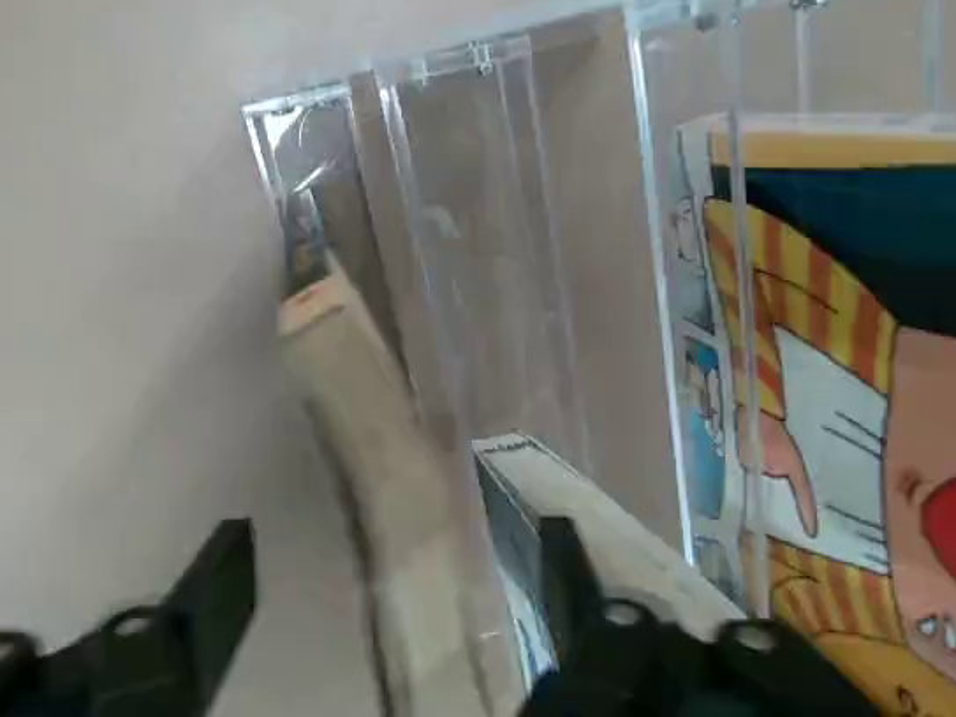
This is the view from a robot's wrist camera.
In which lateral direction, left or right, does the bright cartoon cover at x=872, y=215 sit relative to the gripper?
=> Right, I think.
